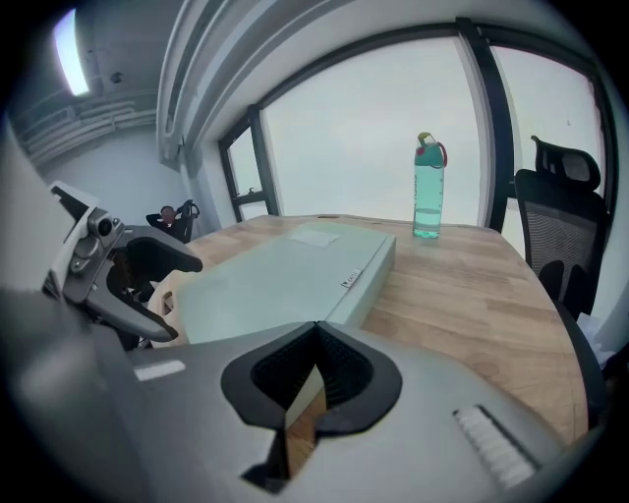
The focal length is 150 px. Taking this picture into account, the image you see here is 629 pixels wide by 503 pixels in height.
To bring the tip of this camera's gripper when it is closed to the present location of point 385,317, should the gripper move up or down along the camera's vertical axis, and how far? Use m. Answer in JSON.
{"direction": "down", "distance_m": 0.037}

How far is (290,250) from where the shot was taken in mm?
243

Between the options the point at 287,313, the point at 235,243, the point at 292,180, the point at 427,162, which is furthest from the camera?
the point at 292,180

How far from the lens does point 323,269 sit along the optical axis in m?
0.185

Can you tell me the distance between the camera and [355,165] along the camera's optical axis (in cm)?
83.6

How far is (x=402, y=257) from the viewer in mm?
289

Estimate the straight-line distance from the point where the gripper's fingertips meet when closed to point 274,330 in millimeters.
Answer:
28

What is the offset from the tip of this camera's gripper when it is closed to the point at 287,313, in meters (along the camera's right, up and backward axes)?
(-0.020, -0.008, -0.021)

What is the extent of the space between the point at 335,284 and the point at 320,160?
1045mm

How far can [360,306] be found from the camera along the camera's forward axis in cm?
14.3

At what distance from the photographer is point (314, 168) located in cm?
102.1

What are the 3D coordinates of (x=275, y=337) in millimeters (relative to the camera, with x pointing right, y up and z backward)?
(-25, -53, -78)

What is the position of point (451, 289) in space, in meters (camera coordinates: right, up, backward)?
(0.212, -0.065, -0.181)

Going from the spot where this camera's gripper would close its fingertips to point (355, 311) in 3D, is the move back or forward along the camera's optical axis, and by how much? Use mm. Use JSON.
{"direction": "forward", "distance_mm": 28}

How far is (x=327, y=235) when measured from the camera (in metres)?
0.280

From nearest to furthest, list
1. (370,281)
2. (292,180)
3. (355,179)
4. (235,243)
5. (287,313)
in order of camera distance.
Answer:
(287,313), (370,281), (235,243), (355,179), (292,180)

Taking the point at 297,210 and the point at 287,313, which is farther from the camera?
the point at 297,210

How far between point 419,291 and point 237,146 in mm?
2087

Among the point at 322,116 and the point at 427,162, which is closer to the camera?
the point at 427,162

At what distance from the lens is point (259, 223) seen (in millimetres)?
848

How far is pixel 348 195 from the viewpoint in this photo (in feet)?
3.147

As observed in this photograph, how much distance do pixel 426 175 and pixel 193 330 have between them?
1.692 ft

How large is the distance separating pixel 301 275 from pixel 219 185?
2175 millimetres

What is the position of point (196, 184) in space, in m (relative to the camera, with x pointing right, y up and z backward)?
(-1.978, 1.045, -1.895)

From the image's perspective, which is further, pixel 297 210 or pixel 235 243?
pixel 297 210

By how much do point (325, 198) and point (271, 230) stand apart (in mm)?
592

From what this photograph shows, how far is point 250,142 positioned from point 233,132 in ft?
1.187
